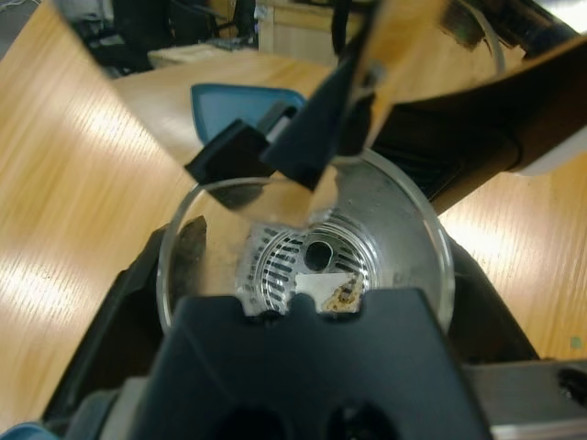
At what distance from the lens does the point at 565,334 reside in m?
0.15

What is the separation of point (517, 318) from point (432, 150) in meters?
0.15

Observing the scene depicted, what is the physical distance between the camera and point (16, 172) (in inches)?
8.74

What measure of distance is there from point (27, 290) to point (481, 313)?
0.924 feet

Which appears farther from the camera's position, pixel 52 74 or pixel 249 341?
pixel 52 74

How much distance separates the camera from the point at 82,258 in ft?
0.65

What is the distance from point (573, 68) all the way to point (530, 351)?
0.06 meters

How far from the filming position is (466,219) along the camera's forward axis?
0.17 metres

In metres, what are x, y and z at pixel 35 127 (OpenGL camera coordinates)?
(-0.229, 0.095, -0.230)

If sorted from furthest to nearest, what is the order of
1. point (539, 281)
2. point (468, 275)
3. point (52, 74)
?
point (52, 74)
point (539, 281)
point (468, 275)

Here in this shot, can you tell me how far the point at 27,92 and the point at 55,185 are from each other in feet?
0.37

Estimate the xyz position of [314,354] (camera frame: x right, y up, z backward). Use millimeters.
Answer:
(3, -20, -47)

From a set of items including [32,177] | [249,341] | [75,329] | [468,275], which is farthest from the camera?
[32,177]

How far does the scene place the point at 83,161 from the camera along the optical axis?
216 millimetres

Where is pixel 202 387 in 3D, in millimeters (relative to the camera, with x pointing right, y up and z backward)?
(-16, -24, -44)

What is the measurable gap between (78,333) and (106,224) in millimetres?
78

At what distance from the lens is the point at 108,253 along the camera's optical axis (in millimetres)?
196

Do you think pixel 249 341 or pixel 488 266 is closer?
pixel 249 341

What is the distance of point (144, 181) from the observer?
0.675 feet

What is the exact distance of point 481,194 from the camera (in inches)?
6.97

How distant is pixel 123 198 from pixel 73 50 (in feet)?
0.55

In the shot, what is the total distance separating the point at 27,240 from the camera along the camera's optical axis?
207 mm

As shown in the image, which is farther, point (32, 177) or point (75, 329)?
point (32, 177)
